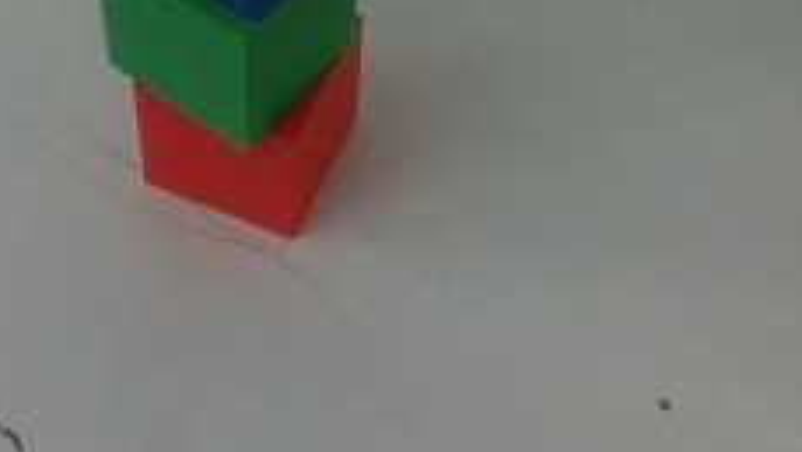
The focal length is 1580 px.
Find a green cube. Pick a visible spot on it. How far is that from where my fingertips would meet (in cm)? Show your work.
Where the fingertips would meet: at (407, 422), depth ≈ 11.9 cm
Green cube: at (229, 68), depth ≈ 41.1 cm
Ahead = object depth - fingertip depth = 41.1 - 11.9 = 29.2 cm
Right of the fingertips ≈ -3.0 cm
Down from the fingertips ≈ -1.4 cm
Total distance = sqrt(ahead^2 + right^2 + down^2) = sqrt(29.2^2 + (-3.0)^2 + (-1.4)^2) = 29.4 cm
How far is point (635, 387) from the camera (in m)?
0.446
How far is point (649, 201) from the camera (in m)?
0.483
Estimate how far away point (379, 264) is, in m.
0.466
